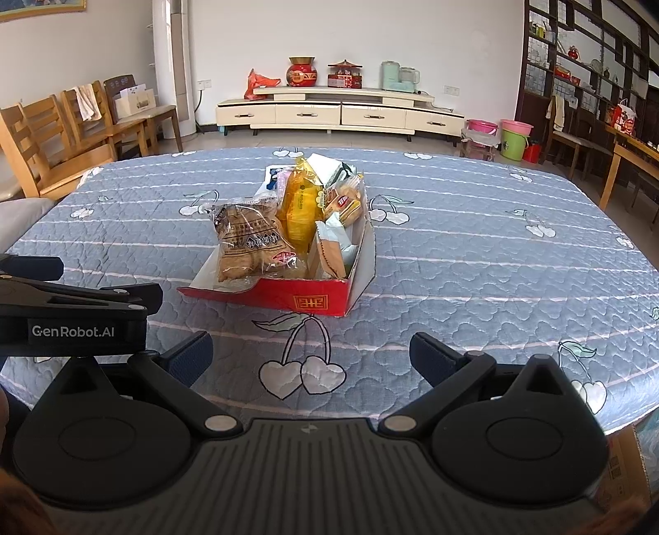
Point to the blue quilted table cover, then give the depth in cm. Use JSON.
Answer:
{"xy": [473, 255], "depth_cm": 34.6}

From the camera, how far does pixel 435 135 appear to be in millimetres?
2561

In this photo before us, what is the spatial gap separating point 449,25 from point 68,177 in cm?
300.7

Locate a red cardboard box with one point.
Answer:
(317, 298)

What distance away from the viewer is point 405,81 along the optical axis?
7.477ft

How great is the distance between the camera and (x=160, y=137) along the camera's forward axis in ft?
8.130

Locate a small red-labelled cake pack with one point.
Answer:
(344,202)

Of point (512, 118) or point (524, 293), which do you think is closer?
point (524, 293)

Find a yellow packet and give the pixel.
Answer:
(302, 206)

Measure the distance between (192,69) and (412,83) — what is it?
202.7 centimetres

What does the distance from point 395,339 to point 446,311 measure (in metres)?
0.066

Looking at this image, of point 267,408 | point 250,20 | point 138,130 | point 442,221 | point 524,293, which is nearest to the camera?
point 267,408

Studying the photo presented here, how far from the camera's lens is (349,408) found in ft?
0.663

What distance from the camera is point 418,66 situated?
222.8cm

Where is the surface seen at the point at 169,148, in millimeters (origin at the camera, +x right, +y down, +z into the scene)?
(-1224, -960, 2235)

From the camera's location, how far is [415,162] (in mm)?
583

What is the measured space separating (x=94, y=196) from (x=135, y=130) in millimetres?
1552

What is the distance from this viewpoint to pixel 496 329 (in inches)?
10.01

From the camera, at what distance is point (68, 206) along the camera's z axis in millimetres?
471

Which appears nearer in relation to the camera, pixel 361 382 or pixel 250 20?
pixel 361 382

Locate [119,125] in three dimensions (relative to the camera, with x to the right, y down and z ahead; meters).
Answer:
(-1.348, -0.950, 1.639)
